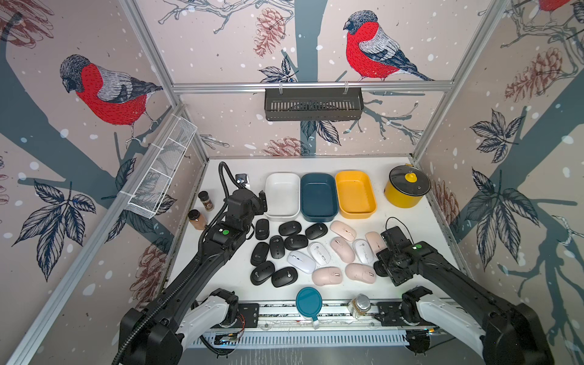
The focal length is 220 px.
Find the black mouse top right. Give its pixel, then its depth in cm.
(318, 230), 92.1 cm
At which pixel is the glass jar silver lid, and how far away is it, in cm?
(359, 306), 67.1 cm
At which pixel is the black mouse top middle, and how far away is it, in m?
(291, 227), 0.932 m
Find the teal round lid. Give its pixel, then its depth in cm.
(309, 300), 70.6 cm
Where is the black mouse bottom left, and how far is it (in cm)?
(268, 268), 82.4 cm
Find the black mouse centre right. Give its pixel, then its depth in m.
(292, 242), 0.889 m
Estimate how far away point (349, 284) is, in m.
0.813
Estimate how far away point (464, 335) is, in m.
0.500
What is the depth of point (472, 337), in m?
0.477
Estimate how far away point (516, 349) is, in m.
0.393
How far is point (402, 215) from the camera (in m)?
0.997
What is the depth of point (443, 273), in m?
0.528
